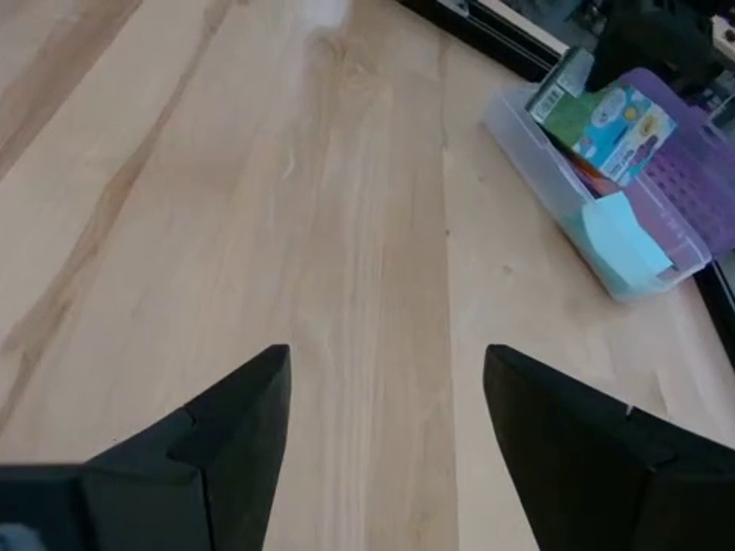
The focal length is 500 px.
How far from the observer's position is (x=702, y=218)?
518 millimetres

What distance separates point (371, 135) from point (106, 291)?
0.222m

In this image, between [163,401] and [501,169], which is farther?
[501,169]

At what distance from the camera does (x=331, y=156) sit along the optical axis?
322 mm

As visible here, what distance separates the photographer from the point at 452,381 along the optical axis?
0.271m

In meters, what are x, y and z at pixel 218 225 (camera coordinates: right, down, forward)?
(-0.076, -0.025, 0.247)

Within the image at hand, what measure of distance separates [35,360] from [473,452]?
20.0cm

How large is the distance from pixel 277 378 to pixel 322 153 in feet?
0.821

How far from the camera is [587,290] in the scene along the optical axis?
0.392 metres

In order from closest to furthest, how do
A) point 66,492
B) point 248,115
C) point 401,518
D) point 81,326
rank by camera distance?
1. point 66,492
2. point 81,326
3. point 401,518
4. point 248,115

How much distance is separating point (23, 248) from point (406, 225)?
0.690 ft

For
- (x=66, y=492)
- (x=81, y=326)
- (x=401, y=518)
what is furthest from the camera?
(x=401, y=518)

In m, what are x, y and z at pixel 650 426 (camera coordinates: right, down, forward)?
(0.039, 0.021, 0.071)

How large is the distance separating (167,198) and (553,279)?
27.5 cm

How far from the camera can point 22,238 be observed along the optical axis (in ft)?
0.636

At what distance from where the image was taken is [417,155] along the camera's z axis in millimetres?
374

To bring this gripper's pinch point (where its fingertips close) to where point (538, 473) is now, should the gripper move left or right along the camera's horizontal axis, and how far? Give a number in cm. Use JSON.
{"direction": "right", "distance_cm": 2.4}

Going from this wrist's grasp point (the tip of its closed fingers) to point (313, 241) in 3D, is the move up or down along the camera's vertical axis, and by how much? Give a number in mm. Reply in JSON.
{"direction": "up", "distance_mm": 38}

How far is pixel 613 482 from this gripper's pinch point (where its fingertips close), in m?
0.052

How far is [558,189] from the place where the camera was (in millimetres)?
417

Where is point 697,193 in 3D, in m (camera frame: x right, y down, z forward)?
(0.344, -0.086, 0.535)

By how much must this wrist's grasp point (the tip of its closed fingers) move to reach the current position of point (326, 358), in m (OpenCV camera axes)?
(-0.024, 0.021, 0.128)

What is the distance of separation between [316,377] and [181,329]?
6.4 centimetres

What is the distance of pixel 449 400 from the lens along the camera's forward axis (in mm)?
263

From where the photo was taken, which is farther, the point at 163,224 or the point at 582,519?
the point at 163,224

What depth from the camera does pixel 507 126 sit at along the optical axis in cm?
43.8

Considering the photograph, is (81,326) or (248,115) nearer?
(81,326)
